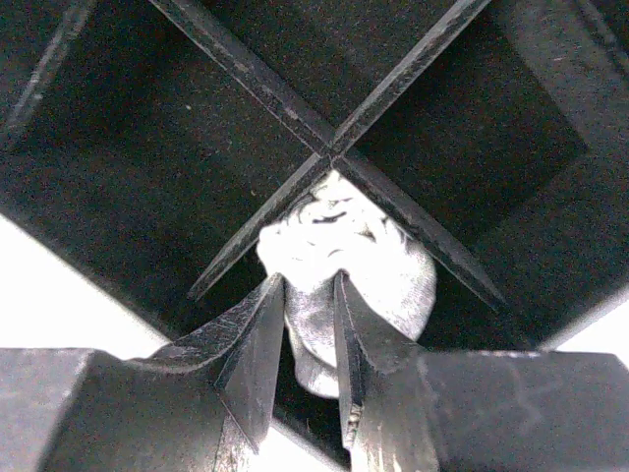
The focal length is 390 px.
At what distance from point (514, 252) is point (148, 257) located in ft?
0.483

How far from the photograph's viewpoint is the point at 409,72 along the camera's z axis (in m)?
0.114

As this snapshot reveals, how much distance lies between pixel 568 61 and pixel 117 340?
25.5cm

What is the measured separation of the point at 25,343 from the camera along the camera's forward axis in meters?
0.234

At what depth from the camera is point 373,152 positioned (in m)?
0.175

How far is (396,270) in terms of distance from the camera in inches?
5.69

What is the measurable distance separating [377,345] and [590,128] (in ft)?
0.427

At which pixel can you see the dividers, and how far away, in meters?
(329, 147), 0.124 meters

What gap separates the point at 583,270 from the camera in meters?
0.124

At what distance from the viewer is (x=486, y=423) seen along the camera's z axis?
0.101ft

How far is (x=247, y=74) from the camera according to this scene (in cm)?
11.8

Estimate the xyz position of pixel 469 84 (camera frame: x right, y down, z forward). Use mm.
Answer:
(62, -63, 161)

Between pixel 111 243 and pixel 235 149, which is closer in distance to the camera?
pixel 111 243

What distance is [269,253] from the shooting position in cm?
14.4

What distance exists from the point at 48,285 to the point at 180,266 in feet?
0.365

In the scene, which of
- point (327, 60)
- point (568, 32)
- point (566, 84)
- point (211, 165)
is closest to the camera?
point (568, 32)

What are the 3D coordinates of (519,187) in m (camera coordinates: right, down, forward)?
(0.089, -0.021, 0.174)

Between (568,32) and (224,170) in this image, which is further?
(224,170)
